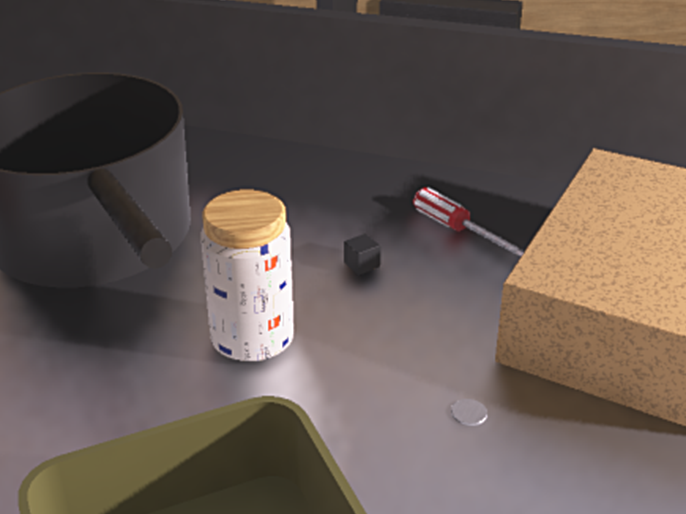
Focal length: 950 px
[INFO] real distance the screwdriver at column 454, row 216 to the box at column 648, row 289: 8.8 in
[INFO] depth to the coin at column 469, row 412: 27.4 in
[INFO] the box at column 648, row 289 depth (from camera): 27.3 in
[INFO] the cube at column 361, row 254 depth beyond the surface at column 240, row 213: 5.2 in
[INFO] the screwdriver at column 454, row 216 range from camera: 34.5 in
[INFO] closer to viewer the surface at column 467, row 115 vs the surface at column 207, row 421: the surface at column 207, row 421
